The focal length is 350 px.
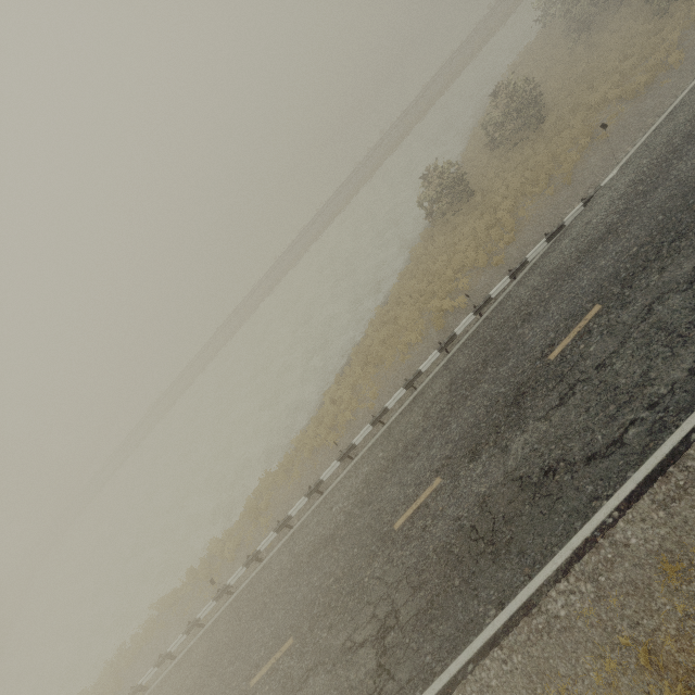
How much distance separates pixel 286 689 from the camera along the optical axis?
10875 millimetres

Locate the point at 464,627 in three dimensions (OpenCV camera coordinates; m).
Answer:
(2.91, 6.97, 8.66)

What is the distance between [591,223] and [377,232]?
17.6 m

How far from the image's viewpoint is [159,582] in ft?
70.4

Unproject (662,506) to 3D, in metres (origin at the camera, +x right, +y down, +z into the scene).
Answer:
(6.85, 3.46, 7.55)

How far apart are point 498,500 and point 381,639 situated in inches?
202

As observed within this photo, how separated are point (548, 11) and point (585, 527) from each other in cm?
3076

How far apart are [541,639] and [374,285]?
762 inches

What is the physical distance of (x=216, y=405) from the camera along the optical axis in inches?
1288

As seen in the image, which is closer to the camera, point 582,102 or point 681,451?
point 681,451

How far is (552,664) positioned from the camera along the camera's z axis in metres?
7.38

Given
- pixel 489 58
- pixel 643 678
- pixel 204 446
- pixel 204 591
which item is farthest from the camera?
pixel 489 58

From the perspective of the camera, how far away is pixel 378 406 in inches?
620

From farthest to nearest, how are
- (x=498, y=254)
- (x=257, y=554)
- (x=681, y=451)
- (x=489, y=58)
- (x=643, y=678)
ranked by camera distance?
1. (x=489, y=58)
2. (x=498, y=254)
3. (x=257, y=554)
4. (x=681, y=451)
5. (x=643, y=678)

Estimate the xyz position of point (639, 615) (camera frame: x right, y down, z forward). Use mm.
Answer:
(5808, 5332, 6922)

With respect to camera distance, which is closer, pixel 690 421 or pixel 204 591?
pixel 690 421

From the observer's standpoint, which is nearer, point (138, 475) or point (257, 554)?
point (257, 554)

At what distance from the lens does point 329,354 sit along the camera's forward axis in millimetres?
22516

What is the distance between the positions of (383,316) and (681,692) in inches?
619

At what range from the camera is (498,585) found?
863cm
